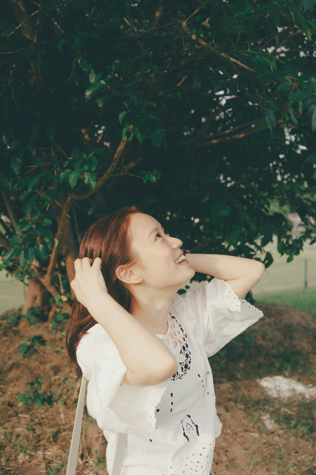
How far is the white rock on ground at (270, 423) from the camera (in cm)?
264.6
